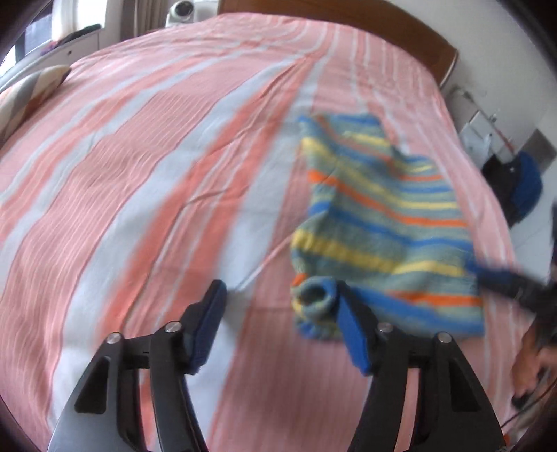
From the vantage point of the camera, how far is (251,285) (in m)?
0.13

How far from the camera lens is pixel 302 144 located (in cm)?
21.8

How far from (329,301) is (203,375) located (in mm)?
83

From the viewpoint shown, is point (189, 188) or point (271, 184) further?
point (271, 184)

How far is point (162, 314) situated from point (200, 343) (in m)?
0.05

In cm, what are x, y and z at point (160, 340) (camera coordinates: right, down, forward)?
(-4.2, 4.1, 6.3)

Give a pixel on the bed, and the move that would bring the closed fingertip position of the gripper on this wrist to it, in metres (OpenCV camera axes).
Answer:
[139,173], offset (-0.114, -0.082, 0.019)

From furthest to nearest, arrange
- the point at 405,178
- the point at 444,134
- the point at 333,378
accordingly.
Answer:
the point at 444,134, the point at 405,178, the point at 333,378

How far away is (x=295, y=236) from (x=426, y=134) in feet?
1.83

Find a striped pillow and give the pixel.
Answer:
(26, 91)

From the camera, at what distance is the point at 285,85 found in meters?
0.30

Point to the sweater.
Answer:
(379,222)

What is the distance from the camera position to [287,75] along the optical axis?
13.43 inches

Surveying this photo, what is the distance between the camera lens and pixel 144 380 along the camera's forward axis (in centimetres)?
8.3

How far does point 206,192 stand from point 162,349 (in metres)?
0.12

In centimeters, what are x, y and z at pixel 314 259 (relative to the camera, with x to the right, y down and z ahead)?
(2.6, 1.9, 13.9)

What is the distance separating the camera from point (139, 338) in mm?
67

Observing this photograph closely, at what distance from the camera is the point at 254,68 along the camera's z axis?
1.069 feet

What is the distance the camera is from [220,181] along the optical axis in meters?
0.17

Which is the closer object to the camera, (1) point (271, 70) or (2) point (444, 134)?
(1) point (271, 70)
